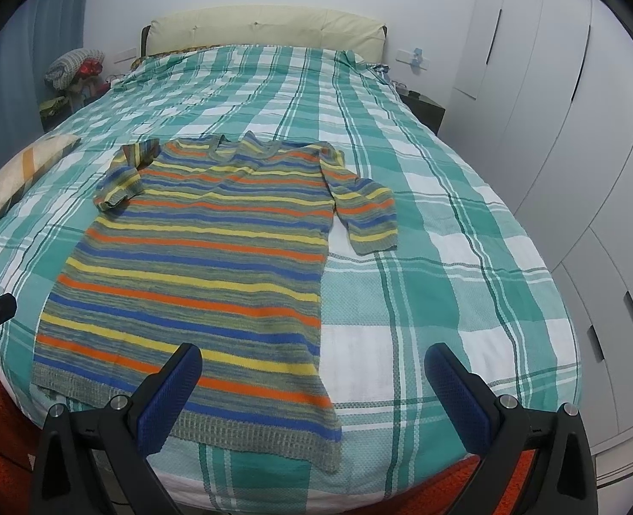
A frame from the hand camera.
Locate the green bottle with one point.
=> Not in frame.
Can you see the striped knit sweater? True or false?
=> True.
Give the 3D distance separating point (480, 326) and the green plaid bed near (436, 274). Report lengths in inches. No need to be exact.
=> 3
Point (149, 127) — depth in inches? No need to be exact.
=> 22
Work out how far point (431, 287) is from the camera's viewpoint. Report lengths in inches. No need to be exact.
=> 12
